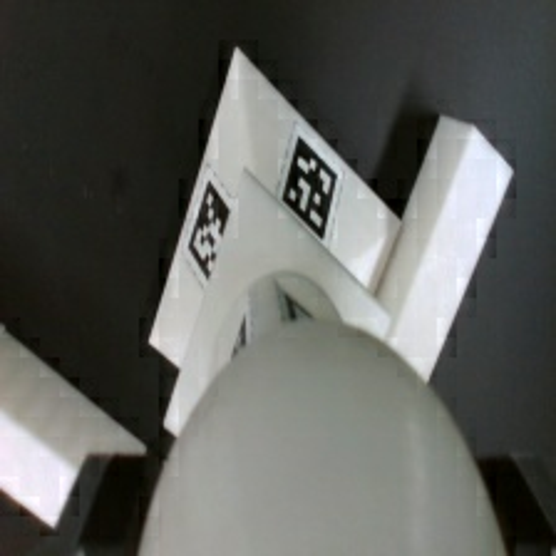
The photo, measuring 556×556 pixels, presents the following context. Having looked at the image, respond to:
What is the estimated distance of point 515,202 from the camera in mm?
190

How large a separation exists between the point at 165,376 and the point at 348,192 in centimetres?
10.3

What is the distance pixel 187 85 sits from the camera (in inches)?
6.86

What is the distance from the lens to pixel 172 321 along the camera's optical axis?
6.97 inches

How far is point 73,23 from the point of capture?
16.8cm

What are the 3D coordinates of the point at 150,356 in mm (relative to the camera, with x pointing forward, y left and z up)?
(194, 65, -23)

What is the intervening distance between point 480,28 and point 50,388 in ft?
0.719

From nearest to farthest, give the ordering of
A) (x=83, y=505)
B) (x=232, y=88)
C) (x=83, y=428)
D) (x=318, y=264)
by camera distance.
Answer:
1. (x=83, y=505)
2. (x=318, y=264)
3. (x=232, y=88)
4. (x=83, y=428)

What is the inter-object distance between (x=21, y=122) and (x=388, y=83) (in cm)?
16.4

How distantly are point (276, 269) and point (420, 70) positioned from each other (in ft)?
0.316

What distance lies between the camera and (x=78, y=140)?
0.176 metres

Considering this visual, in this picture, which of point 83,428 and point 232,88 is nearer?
point 232,88

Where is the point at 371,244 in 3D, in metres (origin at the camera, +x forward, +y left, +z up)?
(0.172, -0.039, 0.007)

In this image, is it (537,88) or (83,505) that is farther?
(537,88)

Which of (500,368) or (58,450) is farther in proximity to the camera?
(500,368)

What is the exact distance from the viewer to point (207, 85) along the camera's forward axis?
0.573 ft

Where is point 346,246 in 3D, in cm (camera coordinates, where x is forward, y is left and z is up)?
(17.0, -2.8, 0.7)

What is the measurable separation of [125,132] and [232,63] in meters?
0.053

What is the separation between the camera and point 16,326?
0.619ft

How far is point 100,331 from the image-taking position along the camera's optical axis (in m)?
0.191

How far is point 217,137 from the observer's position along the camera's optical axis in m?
0.167

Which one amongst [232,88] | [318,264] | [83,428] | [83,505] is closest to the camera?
[83,505]

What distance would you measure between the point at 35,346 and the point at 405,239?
0.583 feet
